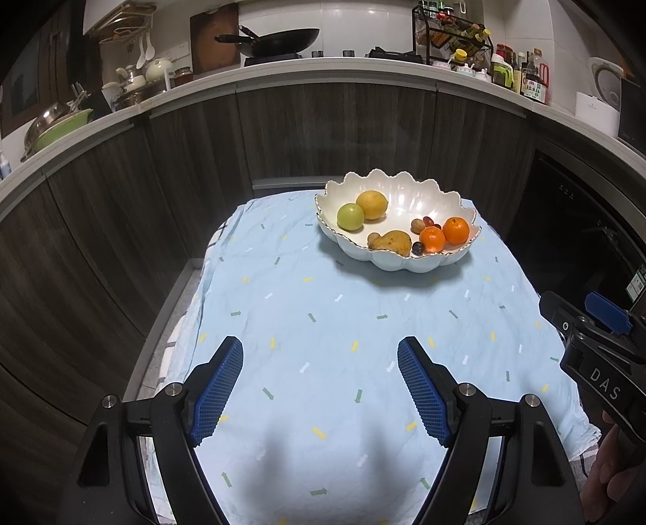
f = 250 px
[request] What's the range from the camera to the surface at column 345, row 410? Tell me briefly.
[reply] Looks like 22.3 centimetres.
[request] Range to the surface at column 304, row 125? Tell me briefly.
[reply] Maybe 63.5 centimetres.
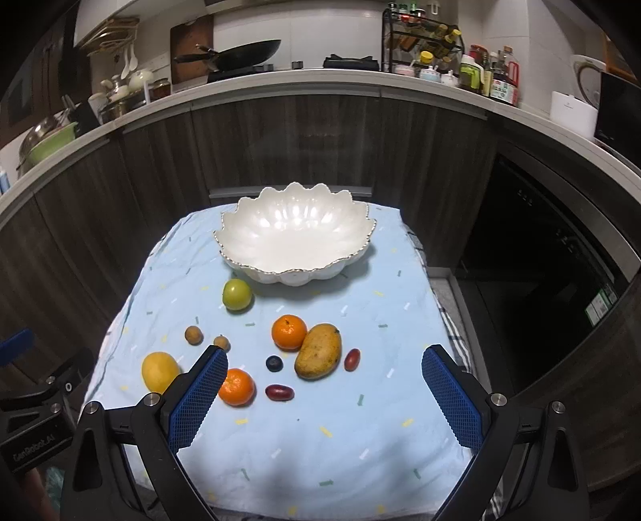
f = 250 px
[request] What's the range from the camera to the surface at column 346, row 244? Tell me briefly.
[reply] Looks like 45.8 centimetres.
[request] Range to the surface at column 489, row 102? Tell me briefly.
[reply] Maybe 47.9 centimetres.
